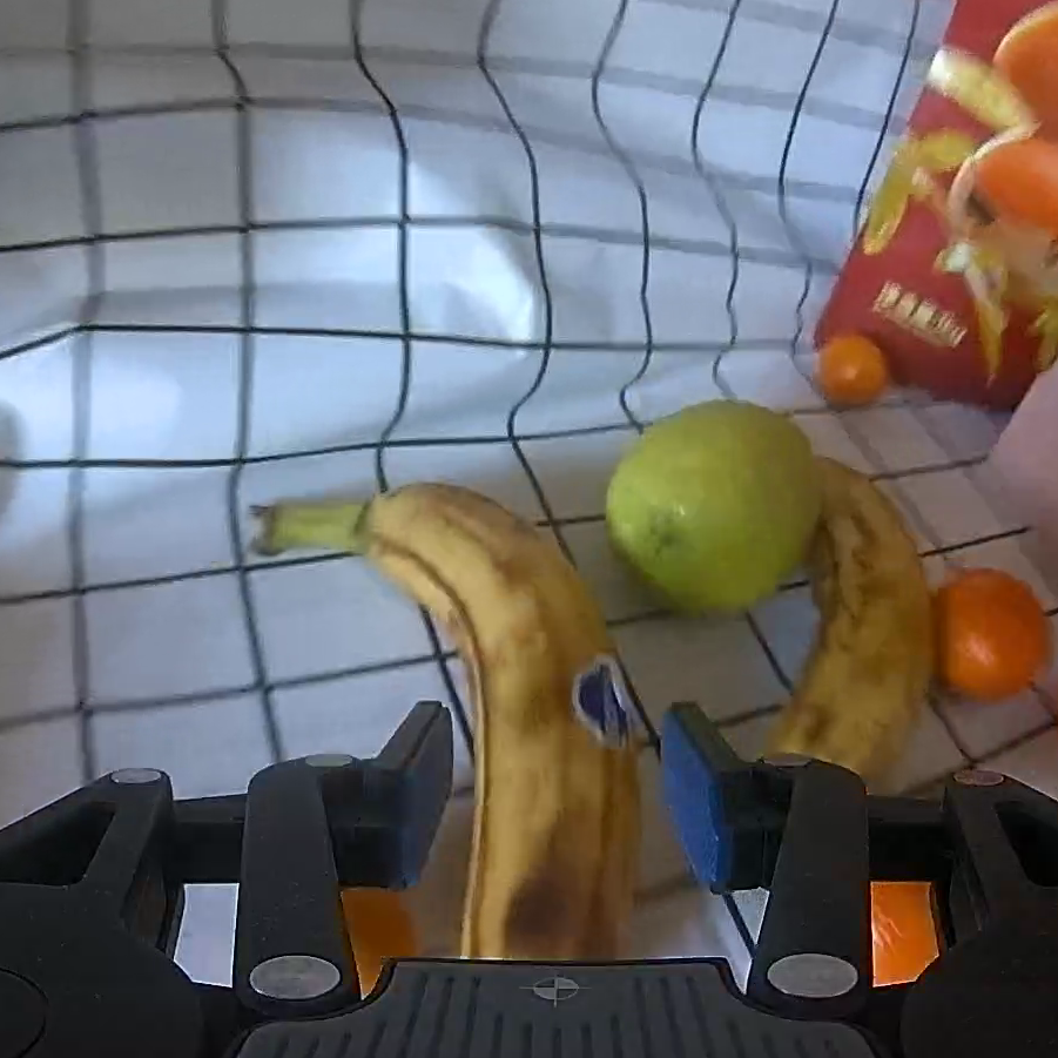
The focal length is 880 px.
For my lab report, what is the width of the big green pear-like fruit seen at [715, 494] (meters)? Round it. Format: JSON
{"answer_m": 0.06}
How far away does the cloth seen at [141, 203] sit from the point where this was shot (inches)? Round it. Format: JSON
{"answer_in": 9}
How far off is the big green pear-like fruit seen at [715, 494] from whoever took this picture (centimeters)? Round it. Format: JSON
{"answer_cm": 22}
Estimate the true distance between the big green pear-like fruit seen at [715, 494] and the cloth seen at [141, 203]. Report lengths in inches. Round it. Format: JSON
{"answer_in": 7}
